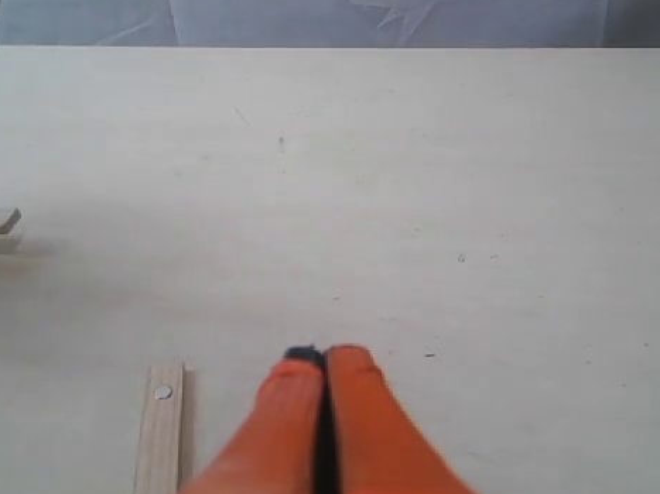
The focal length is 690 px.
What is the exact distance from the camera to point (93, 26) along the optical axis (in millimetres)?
794

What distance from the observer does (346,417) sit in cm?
9.3

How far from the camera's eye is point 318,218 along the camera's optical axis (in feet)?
1.469

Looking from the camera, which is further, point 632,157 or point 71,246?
point 632,157

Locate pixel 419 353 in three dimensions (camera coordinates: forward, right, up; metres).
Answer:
(0.354, 0.045, -0.054)

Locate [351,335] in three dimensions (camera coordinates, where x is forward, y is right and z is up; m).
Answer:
(0.366, 0.011, -0.046)

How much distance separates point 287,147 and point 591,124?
0.234 meters

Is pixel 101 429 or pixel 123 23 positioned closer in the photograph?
pixel 101 429

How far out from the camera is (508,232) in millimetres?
431

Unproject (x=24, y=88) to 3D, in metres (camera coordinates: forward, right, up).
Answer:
(0.615, -0.270, 0.141)

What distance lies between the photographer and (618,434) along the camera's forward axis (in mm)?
315

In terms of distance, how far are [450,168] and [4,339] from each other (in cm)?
30.1

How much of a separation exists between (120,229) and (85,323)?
0.085m

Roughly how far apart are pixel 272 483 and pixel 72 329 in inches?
12.85

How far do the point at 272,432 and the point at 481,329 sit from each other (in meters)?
0.292

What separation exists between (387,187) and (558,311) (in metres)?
0.148

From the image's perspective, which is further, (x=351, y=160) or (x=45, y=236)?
(x=351, y=160)

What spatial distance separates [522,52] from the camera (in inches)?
25.46

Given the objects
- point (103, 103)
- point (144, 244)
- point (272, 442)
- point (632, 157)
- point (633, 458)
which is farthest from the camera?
point (103, 103)

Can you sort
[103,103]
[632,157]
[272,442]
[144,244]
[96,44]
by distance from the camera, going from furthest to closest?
[96,44] > [103,103] > [632,157] > [144,244] > [272,442]

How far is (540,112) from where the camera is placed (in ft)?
1.815

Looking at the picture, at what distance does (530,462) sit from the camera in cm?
30.6

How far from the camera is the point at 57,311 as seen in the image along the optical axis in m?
0.386
